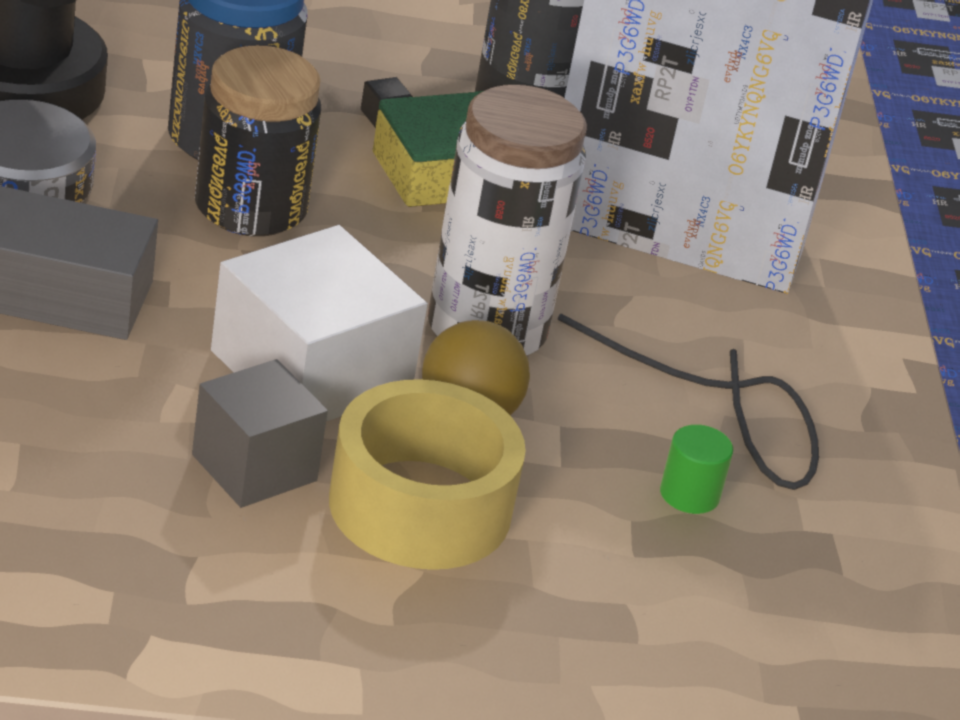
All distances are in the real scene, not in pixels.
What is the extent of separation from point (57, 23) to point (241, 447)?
383mm

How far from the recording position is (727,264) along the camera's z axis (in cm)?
157.9

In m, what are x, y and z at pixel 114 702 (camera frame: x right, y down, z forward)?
(-0.175, 0.164, 1.219)

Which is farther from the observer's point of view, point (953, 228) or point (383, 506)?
point (953, 228)

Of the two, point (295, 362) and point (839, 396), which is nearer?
point (295, 362)

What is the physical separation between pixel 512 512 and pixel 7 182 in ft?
1.238

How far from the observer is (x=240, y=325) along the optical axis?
1412 millimetres

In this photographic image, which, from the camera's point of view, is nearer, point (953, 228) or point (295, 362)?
point (295, 362)

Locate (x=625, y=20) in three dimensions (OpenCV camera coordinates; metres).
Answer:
(0.086, -0.200, 1.504)

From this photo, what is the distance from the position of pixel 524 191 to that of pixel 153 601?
1.016ft

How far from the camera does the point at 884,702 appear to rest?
4.268 feet

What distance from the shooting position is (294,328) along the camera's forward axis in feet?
4.495

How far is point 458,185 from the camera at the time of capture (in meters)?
1.423

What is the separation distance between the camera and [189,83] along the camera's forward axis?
156.4 cm

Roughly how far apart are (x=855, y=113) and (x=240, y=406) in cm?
61.3

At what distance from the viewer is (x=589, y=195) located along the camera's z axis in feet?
5.181

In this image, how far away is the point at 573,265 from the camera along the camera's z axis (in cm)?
156.9
